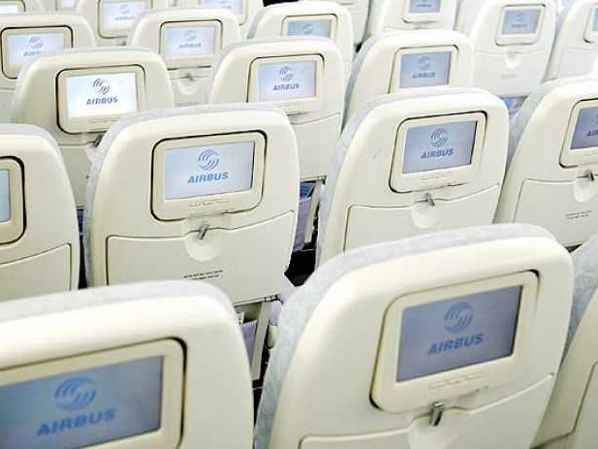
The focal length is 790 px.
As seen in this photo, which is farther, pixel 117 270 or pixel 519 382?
pixel 117 270

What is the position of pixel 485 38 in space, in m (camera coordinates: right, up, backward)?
(0.83, 0.83, -3.50)

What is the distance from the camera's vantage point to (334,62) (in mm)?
2316

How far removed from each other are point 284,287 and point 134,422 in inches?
46.6

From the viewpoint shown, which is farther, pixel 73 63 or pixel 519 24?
pixel 519 24

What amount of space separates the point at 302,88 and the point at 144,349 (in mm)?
1622

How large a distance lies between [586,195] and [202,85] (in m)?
1.53

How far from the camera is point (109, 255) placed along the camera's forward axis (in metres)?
1.59

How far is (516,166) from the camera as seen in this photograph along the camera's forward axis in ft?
6.59

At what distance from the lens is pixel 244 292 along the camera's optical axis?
1.78 meters

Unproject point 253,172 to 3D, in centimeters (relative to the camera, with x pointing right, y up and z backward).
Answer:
(-9, 10, -157)

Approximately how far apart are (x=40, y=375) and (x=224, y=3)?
11.2 feet

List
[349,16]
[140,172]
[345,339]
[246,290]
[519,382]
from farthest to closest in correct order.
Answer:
[349,16], [246,290], [140,172], [519,382], [345,339]

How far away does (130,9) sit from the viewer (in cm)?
354

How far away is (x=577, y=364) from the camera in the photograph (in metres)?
1.23

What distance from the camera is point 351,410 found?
97 cm

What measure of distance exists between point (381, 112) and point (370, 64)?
838mm

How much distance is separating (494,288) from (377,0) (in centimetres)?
430

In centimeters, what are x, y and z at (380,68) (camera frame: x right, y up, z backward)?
(25, 49, -247)

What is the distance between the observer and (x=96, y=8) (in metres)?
3.45

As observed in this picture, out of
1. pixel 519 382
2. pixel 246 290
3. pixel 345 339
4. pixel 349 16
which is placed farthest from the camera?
pixel 349 16

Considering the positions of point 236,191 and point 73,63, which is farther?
point 73,63

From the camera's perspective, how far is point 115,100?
2.07 meters
